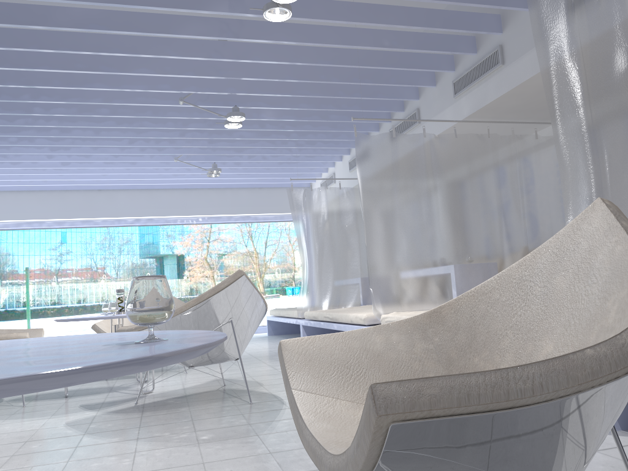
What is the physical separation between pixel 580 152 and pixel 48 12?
11.0ft

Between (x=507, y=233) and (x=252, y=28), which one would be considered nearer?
(x=252, y=28)

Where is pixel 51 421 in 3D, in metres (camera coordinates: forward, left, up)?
(2.95, 1.42, -1.01)

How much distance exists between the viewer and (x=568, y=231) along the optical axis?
1.28 meters

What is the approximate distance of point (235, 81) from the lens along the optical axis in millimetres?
4978

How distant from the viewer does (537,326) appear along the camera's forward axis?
48.1 inches

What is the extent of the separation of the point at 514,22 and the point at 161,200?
6299 millimetres

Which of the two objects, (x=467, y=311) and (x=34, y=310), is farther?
(x=34, y=310)

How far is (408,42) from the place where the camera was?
14.1 ft

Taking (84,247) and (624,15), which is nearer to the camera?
(624,15)

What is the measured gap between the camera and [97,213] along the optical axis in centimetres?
852

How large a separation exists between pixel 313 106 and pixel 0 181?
5.12 m

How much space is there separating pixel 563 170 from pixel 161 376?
3481mm

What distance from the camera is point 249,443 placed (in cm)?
221

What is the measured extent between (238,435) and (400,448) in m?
1.82

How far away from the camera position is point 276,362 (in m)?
4.88

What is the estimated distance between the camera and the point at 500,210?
4.66m

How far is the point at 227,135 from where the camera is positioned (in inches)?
249

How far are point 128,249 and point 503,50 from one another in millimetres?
8050

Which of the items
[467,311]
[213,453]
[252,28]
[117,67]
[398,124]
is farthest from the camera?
[398,124]

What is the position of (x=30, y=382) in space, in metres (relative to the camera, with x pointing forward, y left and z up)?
(0.45, 0.24, -0.12)

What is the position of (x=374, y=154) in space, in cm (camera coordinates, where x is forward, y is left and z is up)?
(438, -49, 65)

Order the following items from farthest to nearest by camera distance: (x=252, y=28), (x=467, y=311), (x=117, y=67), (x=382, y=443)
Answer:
(x=117, y=67) > (x=252, y=28) > (x=467, y=311) > (x=382, y=443)
